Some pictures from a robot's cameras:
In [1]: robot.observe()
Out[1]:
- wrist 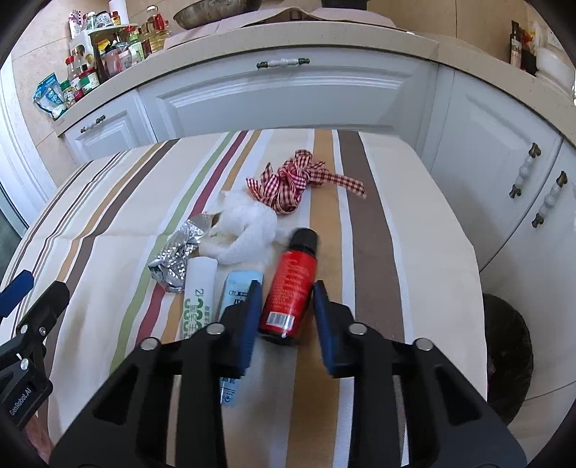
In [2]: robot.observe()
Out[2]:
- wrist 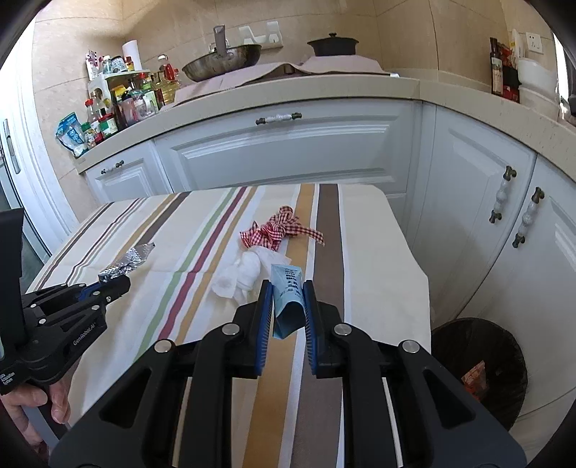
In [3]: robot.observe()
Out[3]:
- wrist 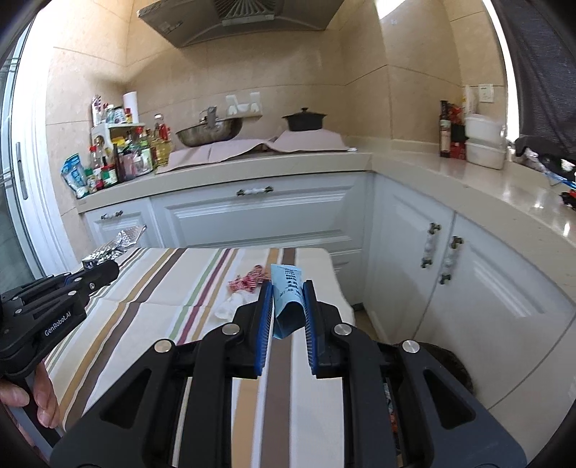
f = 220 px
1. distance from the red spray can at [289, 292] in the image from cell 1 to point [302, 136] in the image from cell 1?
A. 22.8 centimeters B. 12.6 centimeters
A. 22.8 centimeters
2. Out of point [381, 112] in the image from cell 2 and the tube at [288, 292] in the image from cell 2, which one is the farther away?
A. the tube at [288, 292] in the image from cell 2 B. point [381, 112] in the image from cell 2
B. point [381, 112] in the image from cell 2
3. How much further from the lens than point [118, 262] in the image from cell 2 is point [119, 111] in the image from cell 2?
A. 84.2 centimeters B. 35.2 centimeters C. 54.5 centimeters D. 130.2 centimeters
B. 35.2 centimeters
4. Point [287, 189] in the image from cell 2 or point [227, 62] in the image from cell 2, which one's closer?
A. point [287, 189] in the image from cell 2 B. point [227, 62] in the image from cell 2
A. point [287, 189] in the image from cell 2
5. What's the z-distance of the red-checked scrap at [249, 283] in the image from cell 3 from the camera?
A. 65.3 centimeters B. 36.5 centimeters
B. 36.5 centimeters
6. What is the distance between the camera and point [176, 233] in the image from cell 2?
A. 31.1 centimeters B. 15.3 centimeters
A. 31.1 centimeters
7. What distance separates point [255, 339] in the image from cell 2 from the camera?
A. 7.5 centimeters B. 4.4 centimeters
A. 7.5 centimeters
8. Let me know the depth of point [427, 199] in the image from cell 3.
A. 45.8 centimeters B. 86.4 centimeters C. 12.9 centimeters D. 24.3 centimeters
A. 45.8 centimeters
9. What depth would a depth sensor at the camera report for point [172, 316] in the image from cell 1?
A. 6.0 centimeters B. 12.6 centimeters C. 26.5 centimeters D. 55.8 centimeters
B. 12.6 centimeters
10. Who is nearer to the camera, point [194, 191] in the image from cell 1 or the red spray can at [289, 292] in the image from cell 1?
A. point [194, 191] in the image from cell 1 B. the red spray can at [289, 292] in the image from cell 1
B. the red spray can at [289, 292] in the image from cell 1
